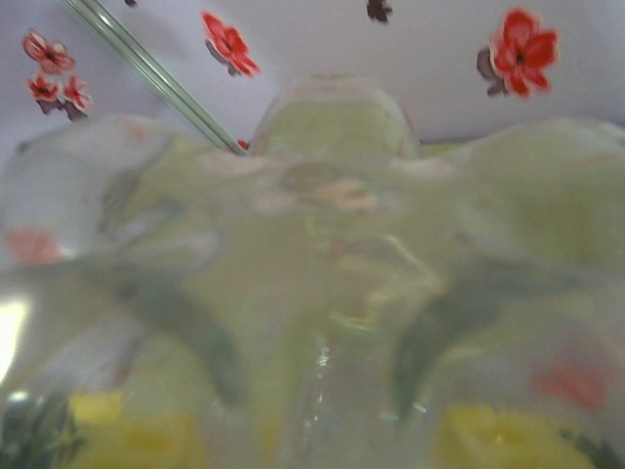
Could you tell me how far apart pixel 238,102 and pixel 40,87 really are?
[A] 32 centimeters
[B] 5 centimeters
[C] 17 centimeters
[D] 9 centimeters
A
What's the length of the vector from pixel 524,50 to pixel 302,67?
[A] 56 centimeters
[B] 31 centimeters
B
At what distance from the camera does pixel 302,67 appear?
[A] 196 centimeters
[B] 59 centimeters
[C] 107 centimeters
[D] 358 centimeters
B
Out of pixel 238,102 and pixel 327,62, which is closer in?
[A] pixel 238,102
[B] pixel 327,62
B
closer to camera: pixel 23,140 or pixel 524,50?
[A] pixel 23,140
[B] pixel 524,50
B
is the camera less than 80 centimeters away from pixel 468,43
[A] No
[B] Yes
B
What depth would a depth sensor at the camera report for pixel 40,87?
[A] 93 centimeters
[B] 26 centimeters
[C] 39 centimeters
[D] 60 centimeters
D
